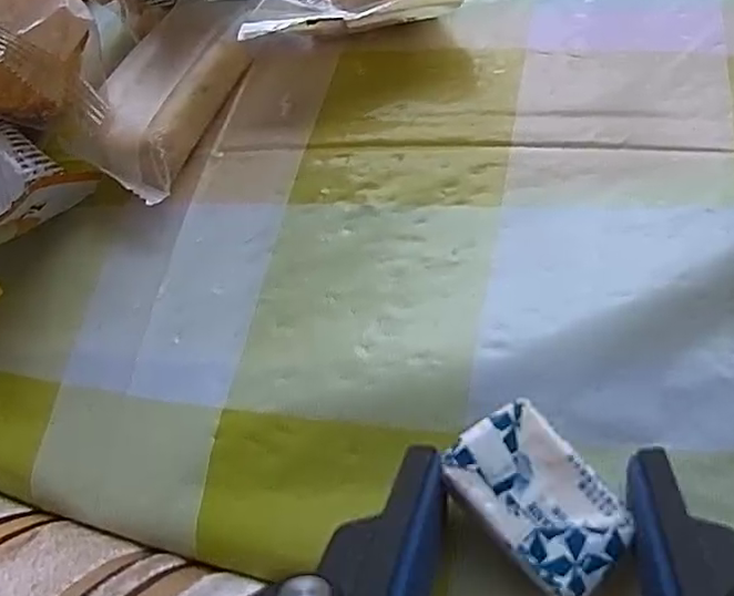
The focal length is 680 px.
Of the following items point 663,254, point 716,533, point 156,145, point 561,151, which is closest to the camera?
point 716,533

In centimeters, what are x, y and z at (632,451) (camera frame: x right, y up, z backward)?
(5.0, -3.0, -12.1)

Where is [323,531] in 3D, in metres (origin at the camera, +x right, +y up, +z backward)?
(-0.010, -0.047, -0.133)

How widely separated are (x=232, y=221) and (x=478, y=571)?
0.108 m

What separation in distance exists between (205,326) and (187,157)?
0.191ft

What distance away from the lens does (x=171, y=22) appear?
204 mm

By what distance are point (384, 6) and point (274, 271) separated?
81mm

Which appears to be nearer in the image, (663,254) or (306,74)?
(663,254)

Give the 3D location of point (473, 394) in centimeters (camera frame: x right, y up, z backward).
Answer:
(2.1, -2.0, -13.6)

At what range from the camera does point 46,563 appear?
134 mm

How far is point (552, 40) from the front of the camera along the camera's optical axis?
178 mm

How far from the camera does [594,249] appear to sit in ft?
0.469

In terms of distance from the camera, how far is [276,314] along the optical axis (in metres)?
0.161

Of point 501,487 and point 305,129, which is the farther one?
point 305,129

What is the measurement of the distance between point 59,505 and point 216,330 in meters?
0.063

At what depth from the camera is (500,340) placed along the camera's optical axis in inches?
5.52

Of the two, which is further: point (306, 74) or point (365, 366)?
point (306, 74)

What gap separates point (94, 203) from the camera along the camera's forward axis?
0.201 meters

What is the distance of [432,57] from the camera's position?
18.7cm

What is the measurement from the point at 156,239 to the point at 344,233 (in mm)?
57

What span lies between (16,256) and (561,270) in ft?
0.556

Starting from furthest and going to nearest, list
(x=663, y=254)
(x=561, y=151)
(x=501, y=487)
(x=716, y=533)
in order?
(x=561, y=151) → (x=663, y=254) → (x=501, y=487) → (x=716, y=533)

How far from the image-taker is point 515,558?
0.351ft
